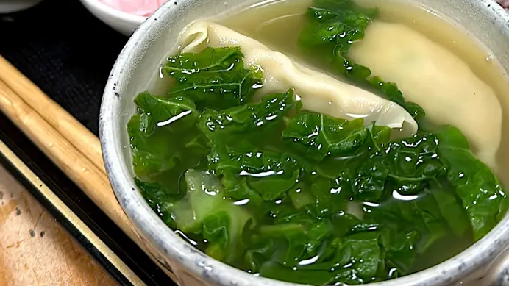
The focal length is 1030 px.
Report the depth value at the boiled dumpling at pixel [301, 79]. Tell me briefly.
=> Measured from the camera, the boiled dumpling at pixel [301, 79] is 28.5 centimetres away.
